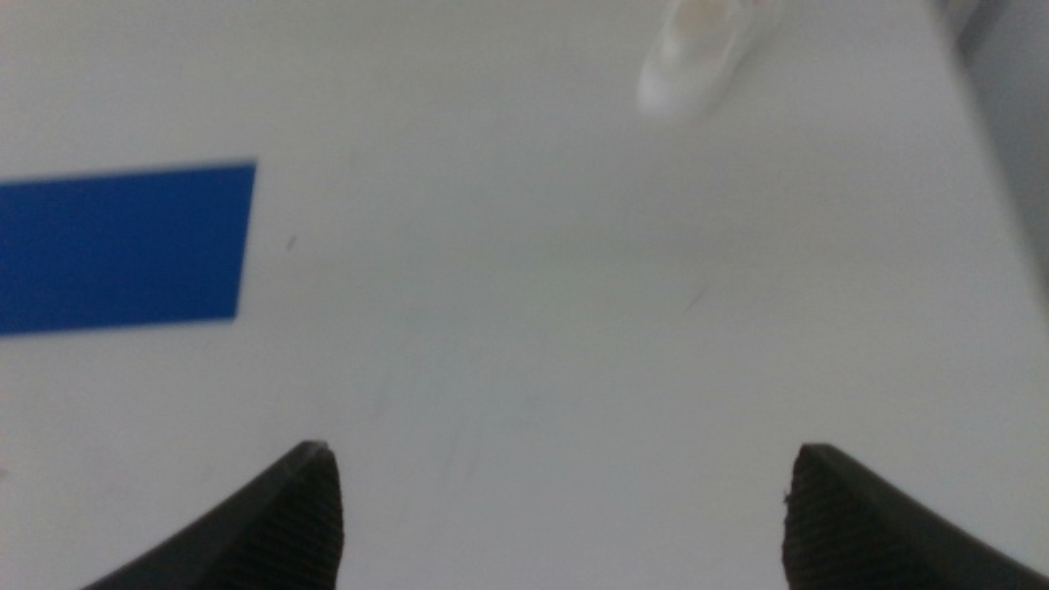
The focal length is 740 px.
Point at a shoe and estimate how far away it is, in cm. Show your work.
Location: (703, 51)
Opposite edges: (659, 35), (736, 67)
Span in the image = √((736 - 659)² + (67 - 35)²) = 83 px
Physical span ≈ 4.8 cm
Depth = focal length × physical span / span in the image = 740 × 4.8 / 83 = 42.8 cm
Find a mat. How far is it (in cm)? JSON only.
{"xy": [123, 246], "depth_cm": 40.7}
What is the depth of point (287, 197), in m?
0.414
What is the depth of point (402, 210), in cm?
40.3
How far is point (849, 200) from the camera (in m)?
0.383
